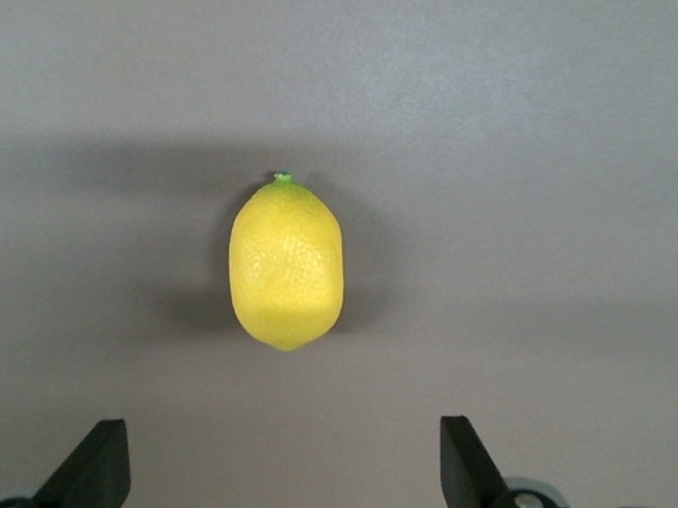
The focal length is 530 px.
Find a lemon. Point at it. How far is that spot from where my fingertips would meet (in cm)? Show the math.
Where the fingertips would meet: at (285, 424), depth: about 16.4 cm
Lemon: at (284, 246), depth: about 25.5 cm
Forward = object depth - fingertip depth = 25.5 - 16.4 = 9.1 cm
Right of the fingertips: about -0.6 cm
Down from the fingertips: about -5.3 cm
Straight-line distance = sqrt(forward^2 + right^2 + down^2) = sqrt(9.1^2 + (-0.6)^2 + (-5.3)^2) = 10.5 cm
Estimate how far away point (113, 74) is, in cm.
29.1
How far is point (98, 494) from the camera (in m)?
0.13
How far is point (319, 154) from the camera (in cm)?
29.9
